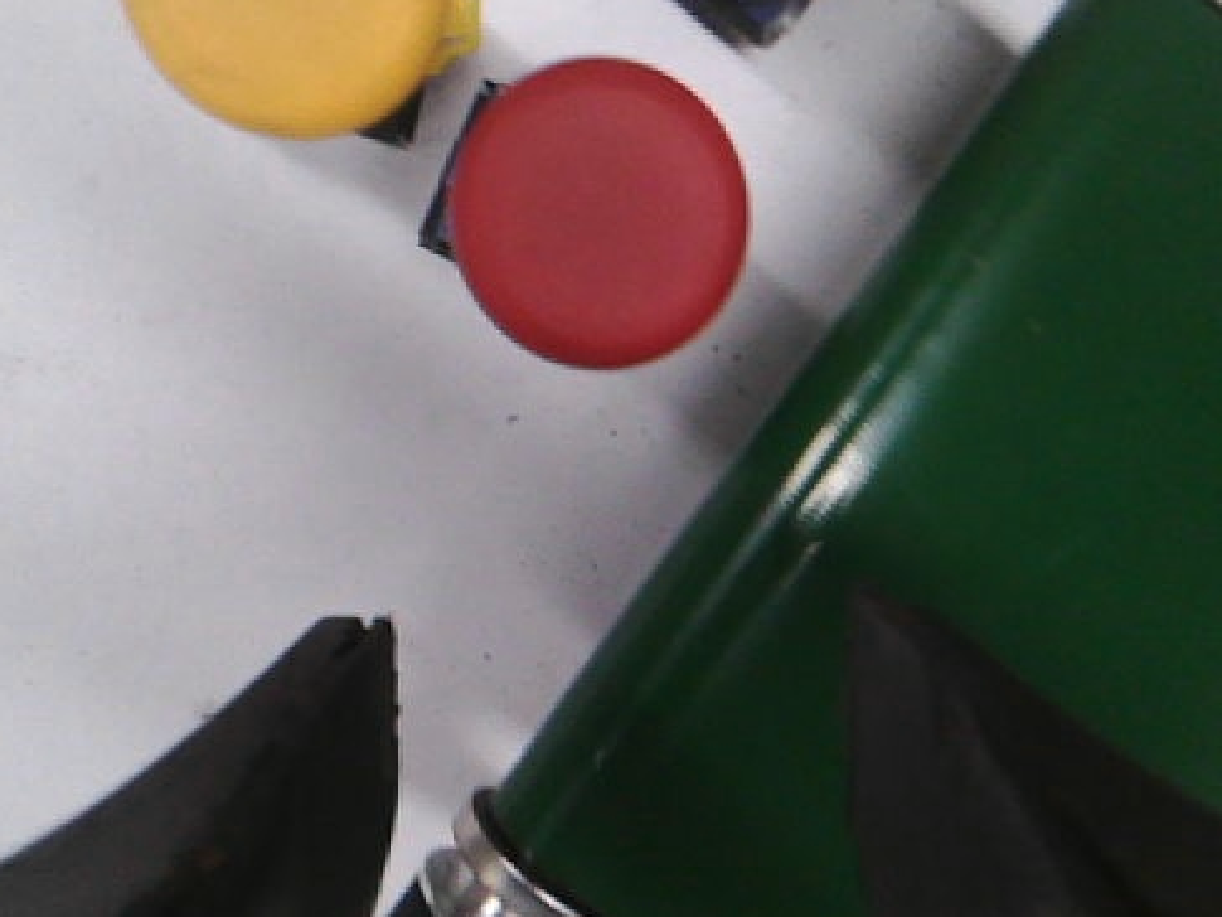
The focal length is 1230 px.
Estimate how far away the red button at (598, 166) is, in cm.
15.2
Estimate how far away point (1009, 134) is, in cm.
17.2
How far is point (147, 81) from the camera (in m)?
0.212
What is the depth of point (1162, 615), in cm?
18.1
